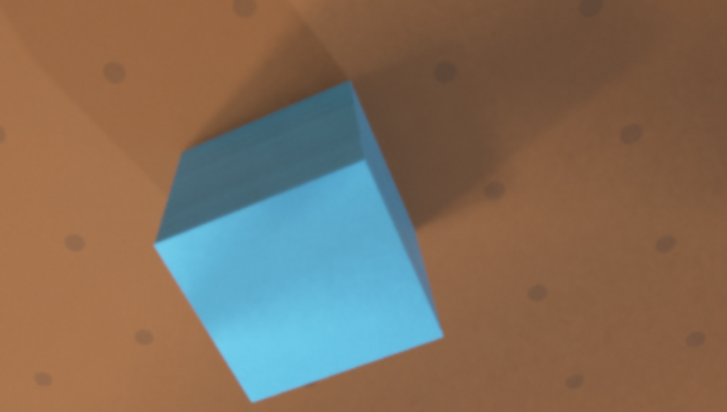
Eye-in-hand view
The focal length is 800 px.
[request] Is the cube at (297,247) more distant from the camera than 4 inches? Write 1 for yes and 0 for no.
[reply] 1
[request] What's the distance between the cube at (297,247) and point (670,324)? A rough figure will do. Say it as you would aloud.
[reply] Five inches
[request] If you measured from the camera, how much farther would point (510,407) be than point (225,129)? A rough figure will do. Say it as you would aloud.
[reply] Two inches
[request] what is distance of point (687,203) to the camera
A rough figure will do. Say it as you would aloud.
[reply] Eight inches
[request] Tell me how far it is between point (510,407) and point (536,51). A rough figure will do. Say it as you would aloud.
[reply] Four inches
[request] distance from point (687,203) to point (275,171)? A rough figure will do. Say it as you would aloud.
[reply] Four inches
